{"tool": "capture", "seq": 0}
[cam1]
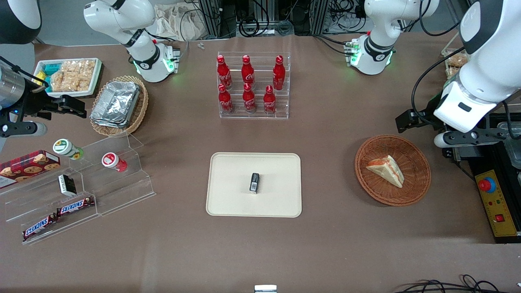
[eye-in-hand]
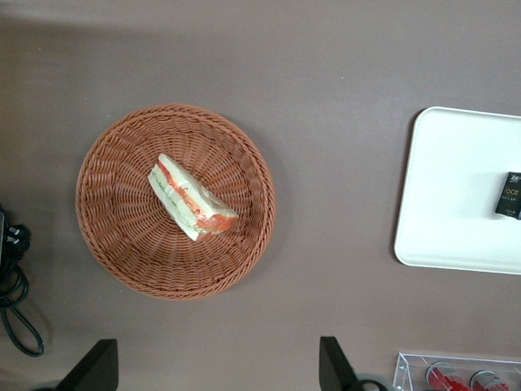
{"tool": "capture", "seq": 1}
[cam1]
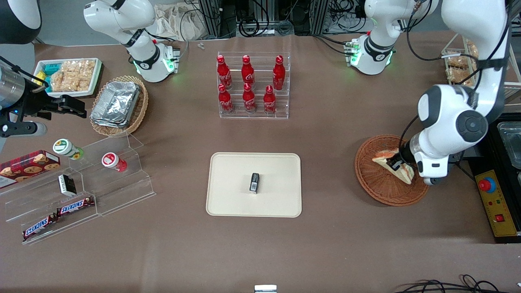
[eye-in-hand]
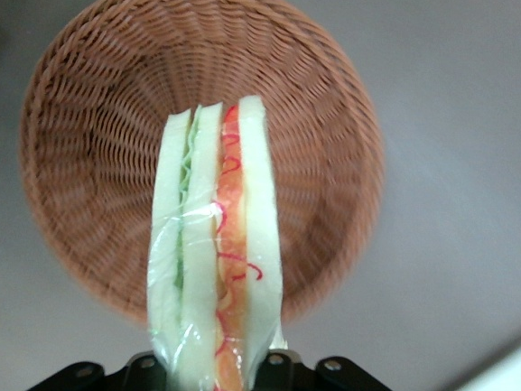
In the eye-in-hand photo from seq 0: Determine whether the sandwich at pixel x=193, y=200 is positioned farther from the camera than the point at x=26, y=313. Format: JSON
{"estimate": false}
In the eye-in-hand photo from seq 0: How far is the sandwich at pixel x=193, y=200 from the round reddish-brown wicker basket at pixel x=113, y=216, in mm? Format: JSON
{"estimate_mm": 148}
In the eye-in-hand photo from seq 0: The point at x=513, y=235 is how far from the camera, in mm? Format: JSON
{"estimate_mm": 595}
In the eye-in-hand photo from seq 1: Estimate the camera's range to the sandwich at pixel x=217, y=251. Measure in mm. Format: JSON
{"estimate_mm": 120}
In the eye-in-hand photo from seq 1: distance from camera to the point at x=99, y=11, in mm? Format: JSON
{"estimate_mm": 258}
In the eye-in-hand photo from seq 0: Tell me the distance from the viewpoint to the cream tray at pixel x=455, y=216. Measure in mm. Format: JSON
{"estimate_mm": 589}
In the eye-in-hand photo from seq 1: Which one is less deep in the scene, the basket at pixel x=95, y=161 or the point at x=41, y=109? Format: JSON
{"estimate": "point at x=41, y=109"}
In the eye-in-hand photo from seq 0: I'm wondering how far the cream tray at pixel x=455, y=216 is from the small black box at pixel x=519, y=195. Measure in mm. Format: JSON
{"estimate_mm": 98}
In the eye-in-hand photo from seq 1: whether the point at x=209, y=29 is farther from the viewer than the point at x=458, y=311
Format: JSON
{"estimate": false}
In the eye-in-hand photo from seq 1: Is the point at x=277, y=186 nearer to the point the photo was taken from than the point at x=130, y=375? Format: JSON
{"estimate": false}
